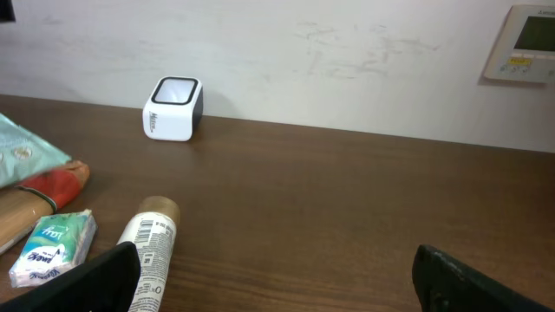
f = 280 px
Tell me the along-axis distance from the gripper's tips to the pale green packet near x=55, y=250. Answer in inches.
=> 4.9 inches
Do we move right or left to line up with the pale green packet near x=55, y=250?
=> Left
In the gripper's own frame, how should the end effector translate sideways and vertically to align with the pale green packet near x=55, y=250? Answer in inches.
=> Left 8.1 inches; down 4.6 inches
